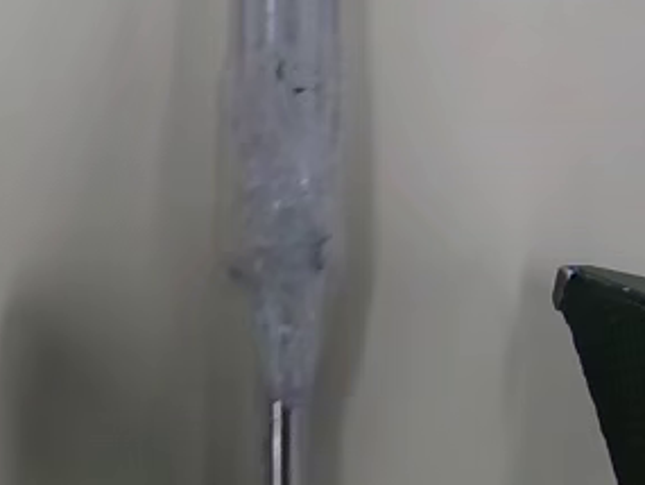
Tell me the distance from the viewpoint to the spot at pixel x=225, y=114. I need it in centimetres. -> That's 11.5 cm.
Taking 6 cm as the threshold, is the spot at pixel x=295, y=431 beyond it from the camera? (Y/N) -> Y
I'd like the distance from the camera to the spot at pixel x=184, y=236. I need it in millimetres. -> 111 mm or so.
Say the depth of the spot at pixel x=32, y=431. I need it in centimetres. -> That's 10.3 cm.
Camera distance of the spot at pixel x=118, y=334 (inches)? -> It's 4.2 in away.
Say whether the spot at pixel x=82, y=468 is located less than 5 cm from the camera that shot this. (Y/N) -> N
